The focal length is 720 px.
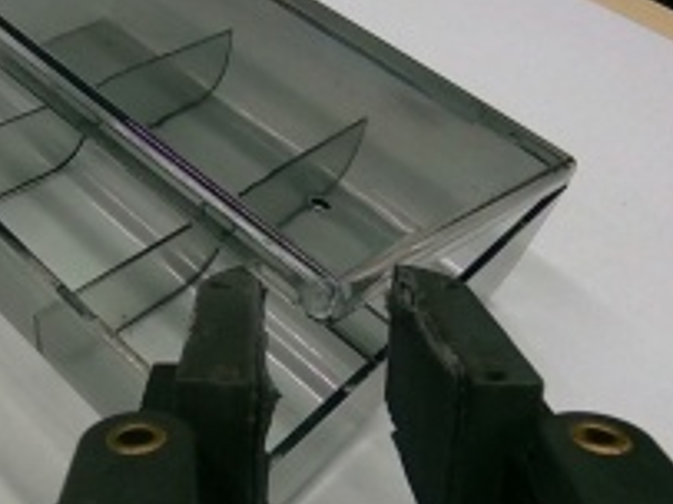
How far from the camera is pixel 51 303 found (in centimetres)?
13.7

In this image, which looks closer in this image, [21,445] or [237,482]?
[237,482]

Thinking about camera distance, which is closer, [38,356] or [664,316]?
[38,356]

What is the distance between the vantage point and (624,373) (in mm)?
216

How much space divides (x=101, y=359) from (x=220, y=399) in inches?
2.73

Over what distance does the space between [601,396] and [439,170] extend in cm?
7.9

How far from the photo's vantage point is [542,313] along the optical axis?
22.4cm

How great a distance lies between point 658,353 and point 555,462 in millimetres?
174

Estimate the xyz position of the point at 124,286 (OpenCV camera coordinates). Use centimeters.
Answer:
(-5.8, 0.9, 19.0)

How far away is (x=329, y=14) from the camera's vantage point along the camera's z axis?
223 millimetres

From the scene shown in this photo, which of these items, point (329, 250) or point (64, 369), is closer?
point (64, 369)

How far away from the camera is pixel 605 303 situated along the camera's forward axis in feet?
0.769

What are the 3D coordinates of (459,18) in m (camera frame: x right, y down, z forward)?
(0.056, -0.108, 0.347)

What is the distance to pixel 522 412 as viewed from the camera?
0.075 meters

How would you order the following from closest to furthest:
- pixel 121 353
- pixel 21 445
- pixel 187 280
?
pixel 121 353
pixel 21 445
pixel 187 280

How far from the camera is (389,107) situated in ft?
0.722

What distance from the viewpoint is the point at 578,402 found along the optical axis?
203 mm

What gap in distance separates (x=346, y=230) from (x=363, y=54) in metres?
0.053

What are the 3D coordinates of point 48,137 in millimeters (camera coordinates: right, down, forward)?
(-92, -36, 222)

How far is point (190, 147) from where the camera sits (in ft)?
0.769

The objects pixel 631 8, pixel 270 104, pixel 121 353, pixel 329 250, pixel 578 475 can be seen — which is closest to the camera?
pixel 578 475

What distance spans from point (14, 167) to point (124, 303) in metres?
0.062

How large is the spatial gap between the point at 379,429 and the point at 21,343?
0.302 ft
